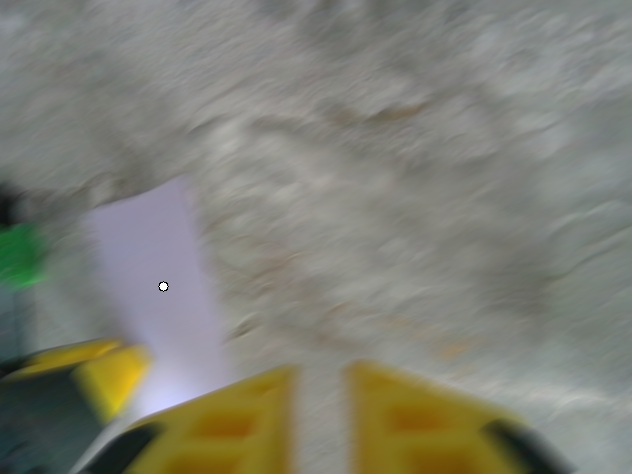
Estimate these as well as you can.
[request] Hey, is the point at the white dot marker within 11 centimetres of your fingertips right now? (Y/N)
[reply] N.
